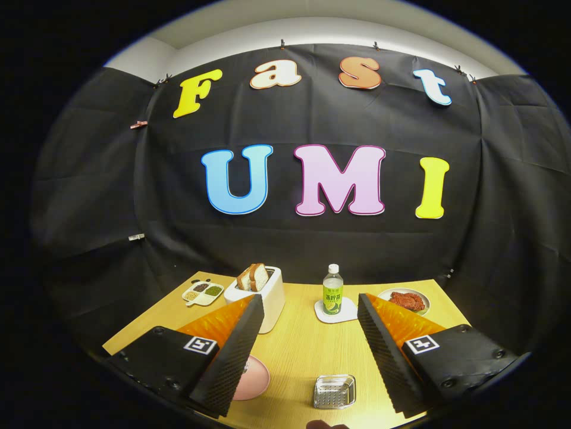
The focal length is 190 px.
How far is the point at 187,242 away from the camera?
0.95 metres

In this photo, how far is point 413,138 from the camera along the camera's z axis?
61.7 centimetres

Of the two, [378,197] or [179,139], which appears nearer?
[378,197]

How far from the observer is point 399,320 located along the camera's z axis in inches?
3.29

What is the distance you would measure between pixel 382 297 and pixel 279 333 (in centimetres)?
38.2

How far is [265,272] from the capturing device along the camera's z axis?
0.60 meters

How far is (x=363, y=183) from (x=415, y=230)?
0.33m

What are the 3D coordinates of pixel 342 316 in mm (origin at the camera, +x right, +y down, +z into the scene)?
(169, 370, 521)

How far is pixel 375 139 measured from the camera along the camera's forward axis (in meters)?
0.66

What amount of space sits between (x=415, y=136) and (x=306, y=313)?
2.941 feet

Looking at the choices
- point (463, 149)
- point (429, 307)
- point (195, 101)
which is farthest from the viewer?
point (195, 101)

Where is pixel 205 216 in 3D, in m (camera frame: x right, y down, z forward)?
(-0.384, 0.008, 0.880)

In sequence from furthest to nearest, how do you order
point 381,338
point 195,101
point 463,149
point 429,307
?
point 195,101 > point 463,149 > point 429,307 > point 381,338

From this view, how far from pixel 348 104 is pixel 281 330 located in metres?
0.97

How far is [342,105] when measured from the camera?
651 mm

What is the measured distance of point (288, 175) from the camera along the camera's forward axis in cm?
75.8

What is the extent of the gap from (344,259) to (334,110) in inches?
28.22

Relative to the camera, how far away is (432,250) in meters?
0.69

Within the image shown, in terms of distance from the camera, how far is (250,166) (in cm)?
78.1

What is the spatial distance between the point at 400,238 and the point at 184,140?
3.732 ft

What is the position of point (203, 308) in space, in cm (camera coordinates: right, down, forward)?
(-33.3, 40.4, 62.1)

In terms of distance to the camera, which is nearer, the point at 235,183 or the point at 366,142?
the point at 366,142
